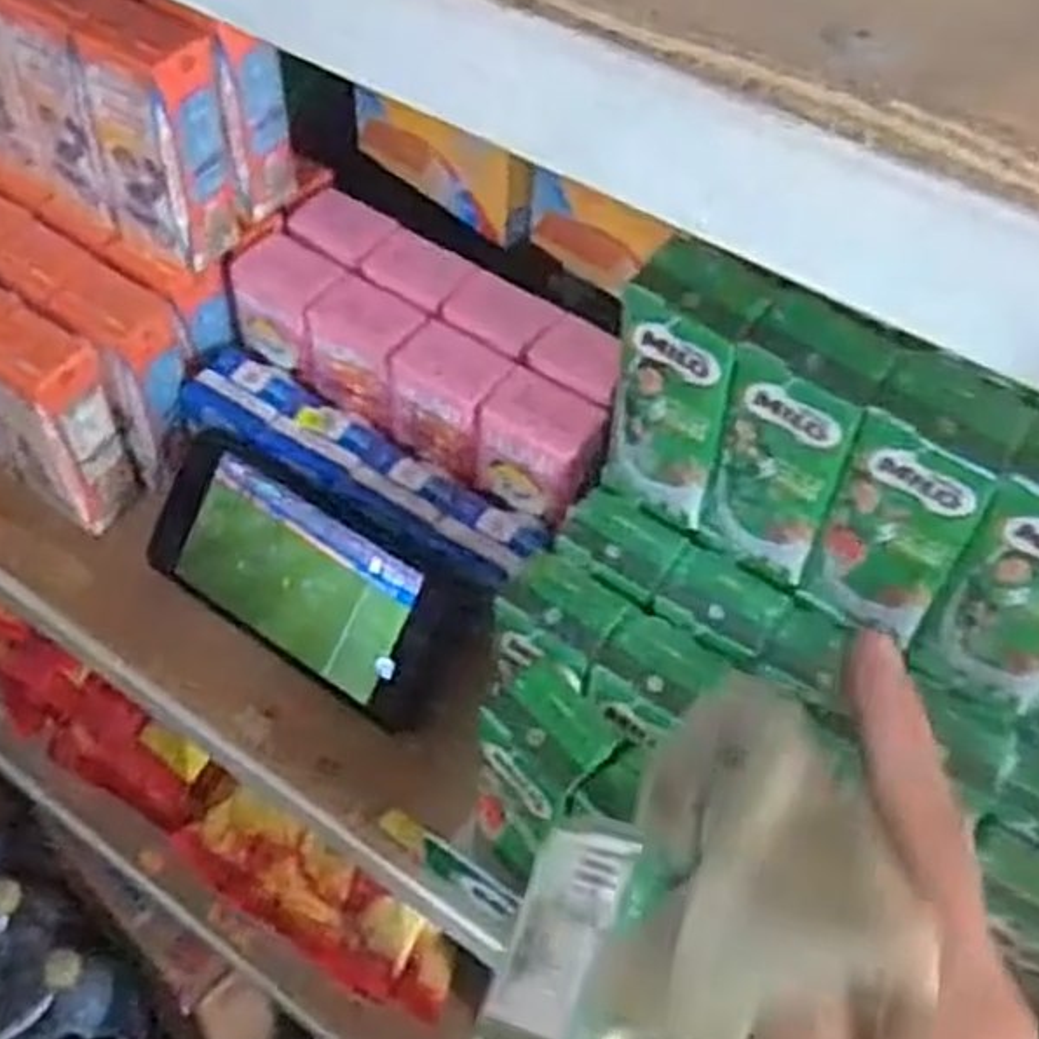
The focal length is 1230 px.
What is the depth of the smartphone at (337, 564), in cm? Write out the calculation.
Opposite edges: (173, 480), (449, 670)
Real span across the view ≈ 16.3 cm
Apparent span = √((449 - 173)² + (670 - 480)²) = 335 px
Depth = focal length × real span / apparent span = 1230 × 16.3 / 335 = 59.8 cm
